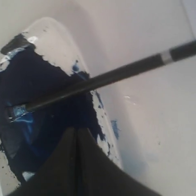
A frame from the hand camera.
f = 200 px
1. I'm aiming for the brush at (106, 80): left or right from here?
right
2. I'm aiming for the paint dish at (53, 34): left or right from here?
left
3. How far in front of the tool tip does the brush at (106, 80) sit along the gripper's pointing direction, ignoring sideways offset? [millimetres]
Something like 96 millimetres.
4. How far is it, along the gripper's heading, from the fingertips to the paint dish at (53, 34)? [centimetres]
Roughly 12.8 centimetres ahead of the tips.
